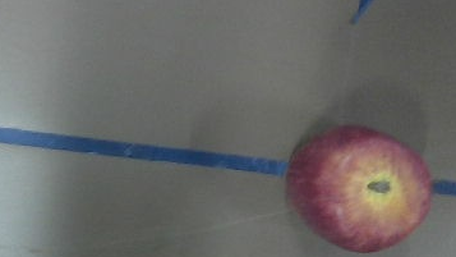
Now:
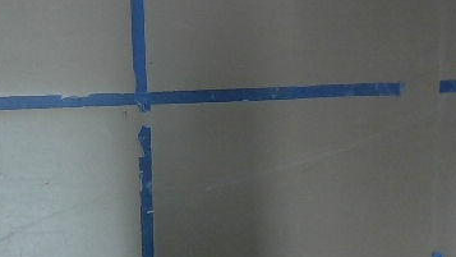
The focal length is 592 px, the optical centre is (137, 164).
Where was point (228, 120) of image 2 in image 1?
[67, 174]
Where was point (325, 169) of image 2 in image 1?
[179, 250]
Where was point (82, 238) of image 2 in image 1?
out of view
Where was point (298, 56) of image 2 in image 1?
[163, 109]
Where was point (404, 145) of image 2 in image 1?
[279, 235]
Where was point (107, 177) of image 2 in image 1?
out of view
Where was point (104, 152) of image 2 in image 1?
out of view
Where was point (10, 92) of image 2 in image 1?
out of view
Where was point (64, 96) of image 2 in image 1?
out of view
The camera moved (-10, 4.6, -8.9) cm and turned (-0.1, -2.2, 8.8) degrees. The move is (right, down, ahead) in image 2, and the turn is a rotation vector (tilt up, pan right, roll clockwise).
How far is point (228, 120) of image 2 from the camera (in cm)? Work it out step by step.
In image 1: (67, 174)
Lens distortion: small
With the camera's turn undone = (67, 174) rotated by (0.1, 2.2, -8.8) degrees = (92, 182)
Disparity in x = 92 - 228 = -136 px
Pixels from centre = 92 - 137 = -45 px
Depth = (focal length * move right - pixels from centre * move ahead) / disparity = (592 * (-10) - (-45) * (-8.9)) / (-136) = (-5920 - 400.5) / (-136) = -6320.5 / (-136) = 46.5 cm
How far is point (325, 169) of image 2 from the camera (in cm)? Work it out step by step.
In image 1: (179, 250)
Lens distortion: small
With the camera's turn undone = (179, 250) rotated by (0.1, 2.2, -8.8) degrees = (214, 240)
Disparity in x = 214 - 325 = -111 px
Pixels from centre = 214 - 137 = 77 px
Depth = (focal length * move right - pixels from centre * move ahead) / disparity = (592 * (-10) - 77 * (-8.9)) / (-111) = (-5920 - (-685.3)) / (-111) = -5234.7 / (-111) = 47.2 cm
